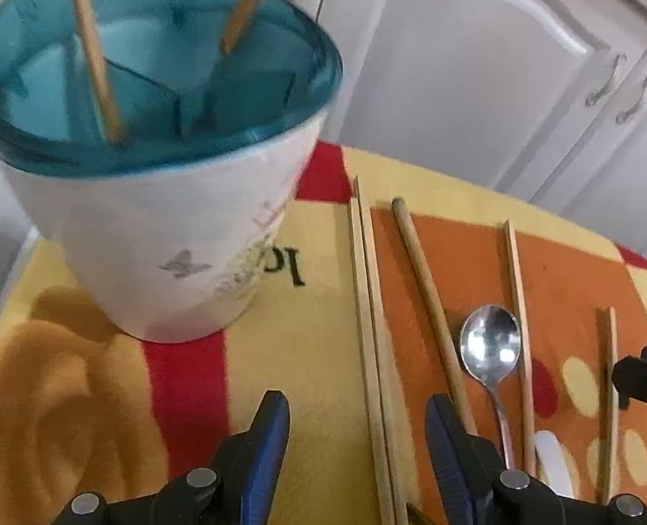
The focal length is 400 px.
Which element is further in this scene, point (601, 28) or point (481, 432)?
point (601, 28)

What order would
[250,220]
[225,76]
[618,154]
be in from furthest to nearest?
[618,154], [225,76], [250,220]

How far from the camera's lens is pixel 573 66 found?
1.423ft

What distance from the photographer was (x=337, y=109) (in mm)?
555

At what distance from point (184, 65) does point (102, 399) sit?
148 millimetres

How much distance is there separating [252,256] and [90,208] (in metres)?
0.065

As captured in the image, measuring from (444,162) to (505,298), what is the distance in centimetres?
43.7

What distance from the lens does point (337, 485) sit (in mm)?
148

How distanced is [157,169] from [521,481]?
103 millimetres

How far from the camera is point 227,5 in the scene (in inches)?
5.51

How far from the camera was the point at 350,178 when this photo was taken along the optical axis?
0.863 ft

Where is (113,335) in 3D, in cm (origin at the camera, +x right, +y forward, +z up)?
(-10.0, 16.7, -3.1)

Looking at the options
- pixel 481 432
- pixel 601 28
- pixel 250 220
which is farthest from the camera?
pixel 601 28

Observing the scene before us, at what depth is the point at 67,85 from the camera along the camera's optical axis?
4.83 inches

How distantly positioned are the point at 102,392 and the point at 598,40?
0.644 metres

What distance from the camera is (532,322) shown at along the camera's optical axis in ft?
0.736

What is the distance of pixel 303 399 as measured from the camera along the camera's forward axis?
0.554 ft

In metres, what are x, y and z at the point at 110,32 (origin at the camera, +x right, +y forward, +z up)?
(-0.089, 0.128, 0.098)

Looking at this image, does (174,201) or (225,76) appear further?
(225,76)

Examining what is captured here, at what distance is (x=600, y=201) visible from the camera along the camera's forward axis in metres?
0.632

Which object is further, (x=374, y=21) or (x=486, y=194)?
(x=374, y=21)

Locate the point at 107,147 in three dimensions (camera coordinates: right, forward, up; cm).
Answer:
(-4.7, 7.6, 2.6)

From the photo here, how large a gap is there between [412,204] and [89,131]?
198 millimetres
